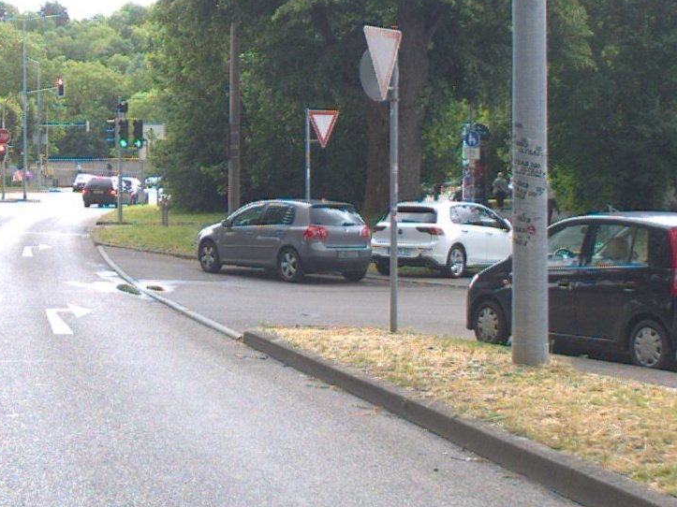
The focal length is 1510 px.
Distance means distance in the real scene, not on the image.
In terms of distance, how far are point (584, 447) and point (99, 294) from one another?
16.8 metres

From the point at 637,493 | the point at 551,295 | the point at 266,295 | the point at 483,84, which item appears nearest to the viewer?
the point at 637,493

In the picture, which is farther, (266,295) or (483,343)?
(266,295)

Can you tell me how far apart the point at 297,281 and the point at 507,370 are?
15.7 meters

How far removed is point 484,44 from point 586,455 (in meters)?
31.1

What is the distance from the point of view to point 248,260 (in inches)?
1152

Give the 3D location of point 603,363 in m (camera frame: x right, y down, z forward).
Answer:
(2.51, 1.00, 14.94)

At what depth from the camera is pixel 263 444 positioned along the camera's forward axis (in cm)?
1016

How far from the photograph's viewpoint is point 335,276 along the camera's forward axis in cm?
2997

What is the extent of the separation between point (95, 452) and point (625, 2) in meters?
39.6

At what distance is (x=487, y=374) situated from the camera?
12.8 m

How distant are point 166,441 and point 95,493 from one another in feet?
6.20

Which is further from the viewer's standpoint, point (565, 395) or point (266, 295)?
point (266, 295)

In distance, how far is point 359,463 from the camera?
954cm

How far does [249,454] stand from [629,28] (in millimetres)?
42898

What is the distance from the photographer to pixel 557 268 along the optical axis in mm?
16300

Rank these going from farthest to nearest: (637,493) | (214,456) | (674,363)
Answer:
(674,363)
(214,456)
(637,493)

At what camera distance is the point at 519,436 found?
9.80 m

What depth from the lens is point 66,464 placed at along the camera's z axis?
30.0 feet

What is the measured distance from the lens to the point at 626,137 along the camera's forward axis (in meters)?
47.3

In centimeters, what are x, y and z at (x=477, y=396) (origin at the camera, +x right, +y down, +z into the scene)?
(101, 101, 1148)

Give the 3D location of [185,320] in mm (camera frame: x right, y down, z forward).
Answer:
(-2036, 855, 20120)
